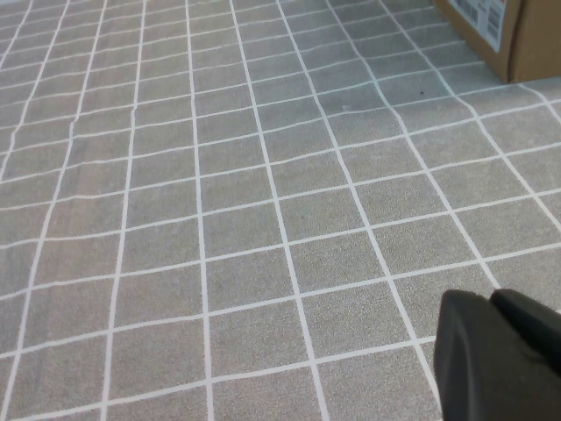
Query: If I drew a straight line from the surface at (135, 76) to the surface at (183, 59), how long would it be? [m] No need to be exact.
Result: 0.05 metres
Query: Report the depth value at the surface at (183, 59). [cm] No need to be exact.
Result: 49 centimetres
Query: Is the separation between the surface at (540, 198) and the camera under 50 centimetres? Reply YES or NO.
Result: YES
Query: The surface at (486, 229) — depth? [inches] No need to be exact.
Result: 11 inches
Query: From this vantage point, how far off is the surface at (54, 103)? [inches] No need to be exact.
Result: 18 inches
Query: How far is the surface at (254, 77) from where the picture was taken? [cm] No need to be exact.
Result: 45 centimetres
